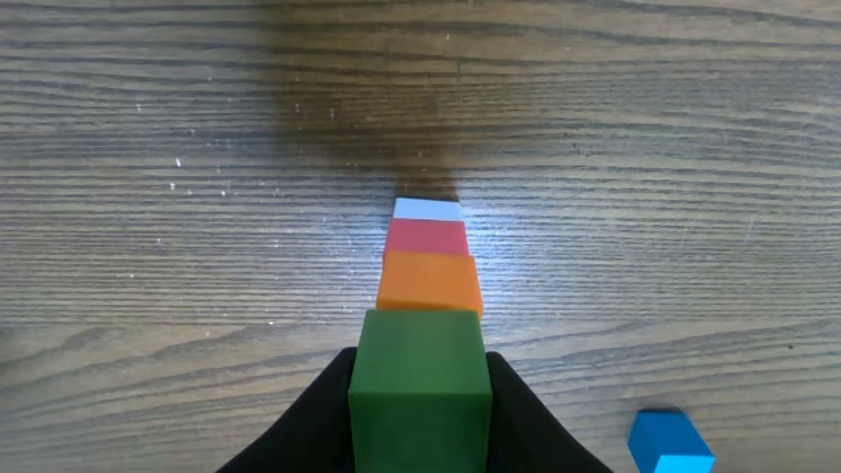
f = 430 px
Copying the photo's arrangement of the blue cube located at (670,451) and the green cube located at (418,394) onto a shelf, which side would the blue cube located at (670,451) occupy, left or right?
right

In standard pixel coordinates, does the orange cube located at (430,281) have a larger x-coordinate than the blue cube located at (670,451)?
no

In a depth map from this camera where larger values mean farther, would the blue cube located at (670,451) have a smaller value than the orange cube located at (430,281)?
no

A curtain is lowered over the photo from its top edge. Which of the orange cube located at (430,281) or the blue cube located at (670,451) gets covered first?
the orange cube

